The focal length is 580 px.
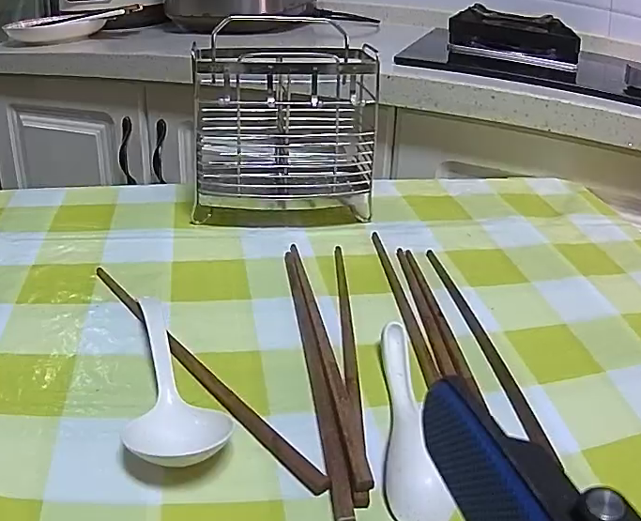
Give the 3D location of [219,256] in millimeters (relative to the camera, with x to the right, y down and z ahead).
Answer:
(-80, -3, 454)

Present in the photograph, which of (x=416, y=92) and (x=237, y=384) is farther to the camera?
(x=416, y=92)

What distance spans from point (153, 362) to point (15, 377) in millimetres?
86

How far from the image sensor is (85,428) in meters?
0.28

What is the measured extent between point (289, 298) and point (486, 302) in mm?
147

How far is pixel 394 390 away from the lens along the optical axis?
326mm

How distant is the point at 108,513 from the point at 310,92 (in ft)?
1.12

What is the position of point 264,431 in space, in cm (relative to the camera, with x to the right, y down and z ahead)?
(-2.7, 8.9, 29.3)

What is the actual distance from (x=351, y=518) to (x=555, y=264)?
1.041ft

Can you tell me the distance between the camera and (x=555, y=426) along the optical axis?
309 millimetres

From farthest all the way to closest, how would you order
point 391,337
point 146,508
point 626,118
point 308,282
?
point 626,118, point 308,282, point 391,337, point 146,508

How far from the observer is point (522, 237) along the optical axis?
1.708 ft

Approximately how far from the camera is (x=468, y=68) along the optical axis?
27.70 inches

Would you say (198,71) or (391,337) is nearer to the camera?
(391,337)

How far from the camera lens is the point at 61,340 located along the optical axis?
1.124 feet

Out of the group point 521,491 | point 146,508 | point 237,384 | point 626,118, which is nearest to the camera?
point 521,491

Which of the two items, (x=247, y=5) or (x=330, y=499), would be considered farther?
(x=247, y=5)

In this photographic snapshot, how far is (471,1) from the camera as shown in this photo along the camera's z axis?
3.665ft

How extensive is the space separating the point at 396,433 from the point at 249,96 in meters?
0.28

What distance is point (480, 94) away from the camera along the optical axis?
64.0cm

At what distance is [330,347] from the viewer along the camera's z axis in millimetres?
357

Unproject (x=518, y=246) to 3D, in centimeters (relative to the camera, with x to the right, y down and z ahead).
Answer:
(18.1, -1.0, 50.5)

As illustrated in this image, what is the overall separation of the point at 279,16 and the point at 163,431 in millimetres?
858
